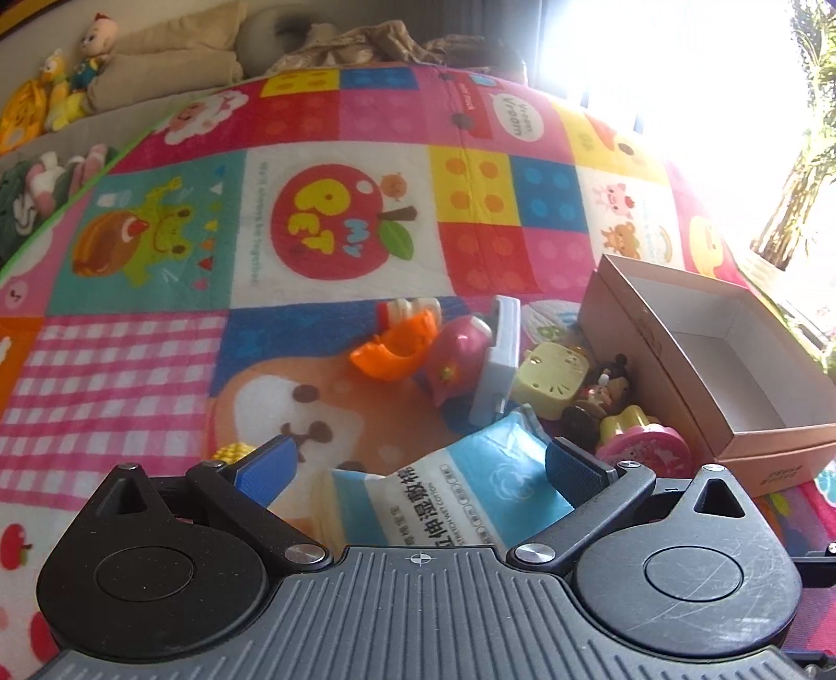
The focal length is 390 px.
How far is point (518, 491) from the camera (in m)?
0.128
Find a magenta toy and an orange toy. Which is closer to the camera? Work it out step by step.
Magenta toy: at (455, 361), depth: about 21.3 cm
Orange toy: at (397, 346), depth: about 24.8 cm
Comparison: 21.3 < 24.8
Closer to the camera: magenta toy
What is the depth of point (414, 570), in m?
0.058
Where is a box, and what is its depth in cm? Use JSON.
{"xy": [643, 335], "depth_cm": 22.5}
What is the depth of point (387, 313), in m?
0.272
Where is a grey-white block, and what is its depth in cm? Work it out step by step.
Location: (497, 361)
Edges: (485, 360), (518, 368)
Size in pixels = sqrt((518 - 485)^2 + (368 - 360)^2) = 34 px
Actual size: about 1.8 cm
Depth = focal length * actual size / size in pixels = 390 * 1.8 / 34 = 20.6 cm
